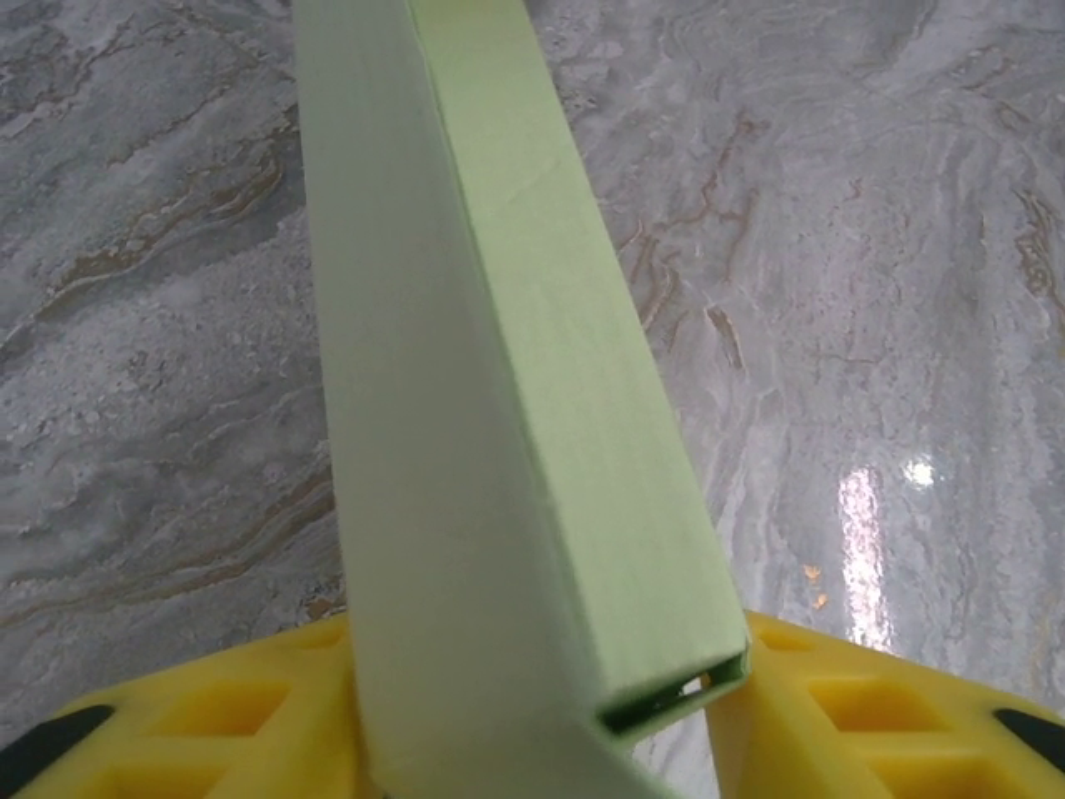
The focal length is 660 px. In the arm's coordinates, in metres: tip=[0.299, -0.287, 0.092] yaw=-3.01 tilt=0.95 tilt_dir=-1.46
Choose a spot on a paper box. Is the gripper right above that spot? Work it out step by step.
Paper box: pixel (483, 383)
Going straight down, the gripper lands at: (549, 646)
Gap right in the picture ≈ -0.007 m
Gap up in the picture ≈ 0.022 m
Picture right, in the arm's axes = (cos(yaw), sin(yaw)) = (cos(-3.01), sin(-3.01)) = (-0.991, -0.131)
Picture up, in the arm's axes = (-sin(yaw), cos(yaw)) = (0.131, -0.991)
Move = gap right × picture right + gap up × picture up = -0.007 × (-0.991, -0.131) + 0.022 × (0.131, -0.991) = (0.010, -0.021) m
Goal = tip + move = (0.299, -0.287) + (0.010, -0.021) = (0.309, -0.308) m
Distance to move = √(0.010² + (-0.021)²) = 0.023 m
Lined up (within 0.02 m)? 0.023 ≥ 0.02, so no
